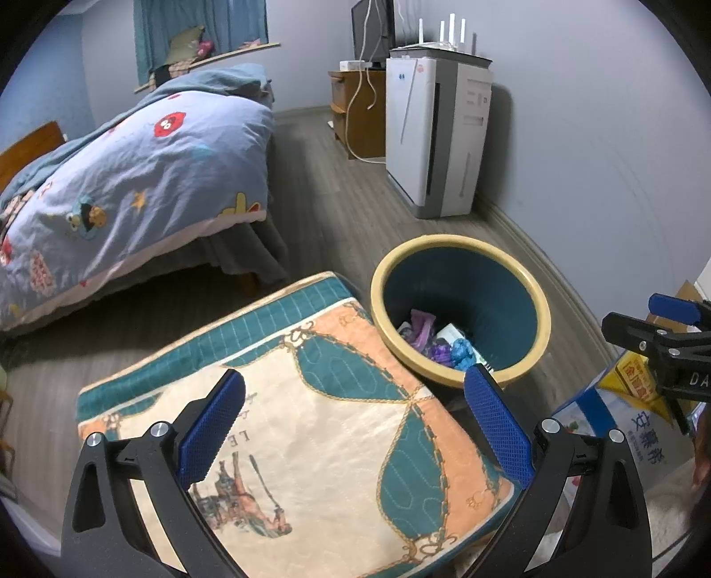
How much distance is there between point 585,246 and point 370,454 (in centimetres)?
71.6

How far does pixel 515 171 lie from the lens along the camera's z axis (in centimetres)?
71.8

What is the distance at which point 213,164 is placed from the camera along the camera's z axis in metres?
0.39

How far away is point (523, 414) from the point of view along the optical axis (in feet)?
0.23

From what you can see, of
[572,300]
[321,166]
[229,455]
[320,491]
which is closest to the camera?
[320,491]

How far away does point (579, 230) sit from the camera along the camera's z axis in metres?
0.54

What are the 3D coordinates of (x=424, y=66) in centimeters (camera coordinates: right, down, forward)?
(19.6, -64.7, 55.9)

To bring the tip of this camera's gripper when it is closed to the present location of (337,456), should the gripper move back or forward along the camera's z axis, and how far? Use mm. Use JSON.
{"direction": "forward", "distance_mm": 118}

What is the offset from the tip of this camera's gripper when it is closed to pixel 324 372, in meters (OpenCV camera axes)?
(-0.037, 0.058, 0.184)

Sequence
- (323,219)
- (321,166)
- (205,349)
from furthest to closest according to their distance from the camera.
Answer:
(321,166) > (323,219) > (205,349)

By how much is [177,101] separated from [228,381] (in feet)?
2.20

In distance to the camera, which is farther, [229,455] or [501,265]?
[501,265]

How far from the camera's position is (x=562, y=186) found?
55.0 cm

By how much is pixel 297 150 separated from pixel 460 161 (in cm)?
114.1

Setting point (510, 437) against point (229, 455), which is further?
point (229, 455)

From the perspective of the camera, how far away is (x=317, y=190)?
1.11 meters

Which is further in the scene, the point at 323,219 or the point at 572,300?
the point at 323,219

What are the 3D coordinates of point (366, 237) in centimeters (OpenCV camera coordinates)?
(3.7, -18.5, 87.7)

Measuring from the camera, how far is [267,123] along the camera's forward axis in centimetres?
43.1

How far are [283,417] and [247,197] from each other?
0.36 meters

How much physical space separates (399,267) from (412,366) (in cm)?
16.9

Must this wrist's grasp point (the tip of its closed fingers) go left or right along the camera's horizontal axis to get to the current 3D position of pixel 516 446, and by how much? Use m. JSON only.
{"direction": "right", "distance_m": 0.049}

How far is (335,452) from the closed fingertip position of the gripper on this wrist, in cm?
18.0

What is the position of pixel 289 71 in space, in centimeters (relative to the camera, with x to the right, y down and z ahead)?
(-68.6, -229.0, 206.9)

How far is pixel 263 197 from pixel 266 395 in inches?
13.38

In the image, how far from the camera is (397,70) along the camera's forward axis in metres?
0.72

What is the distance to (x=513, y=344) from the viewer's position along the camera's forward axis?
383mm
